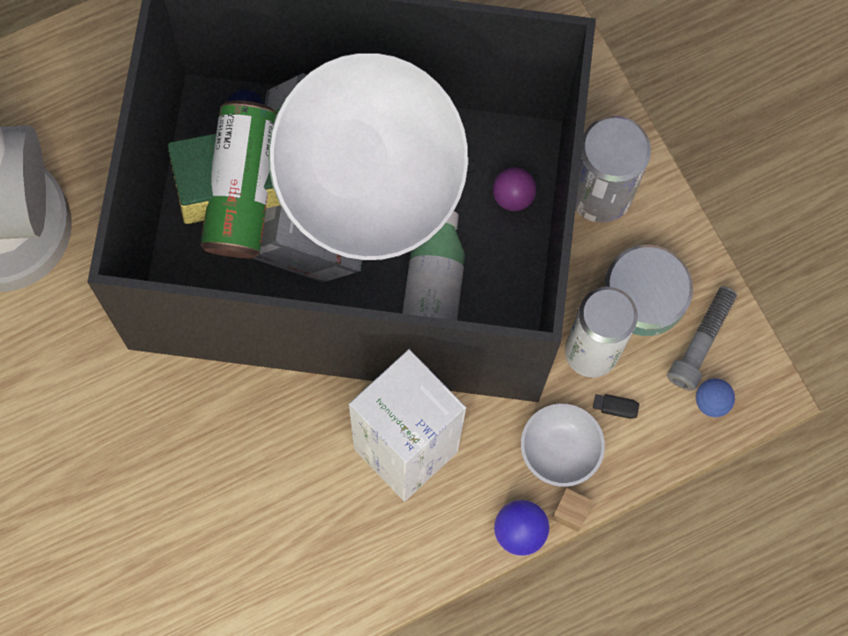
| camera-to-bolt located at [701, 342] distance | 5 ft |
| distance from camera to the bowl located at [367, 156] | 5 ft |
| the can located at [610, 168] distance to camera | 5 ft |
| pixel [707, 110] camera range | 8 ft |
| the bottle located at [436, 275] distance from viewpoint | 5 ft |
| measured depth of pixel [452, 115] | 5 ft |
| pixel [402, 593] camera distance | 5 ft |
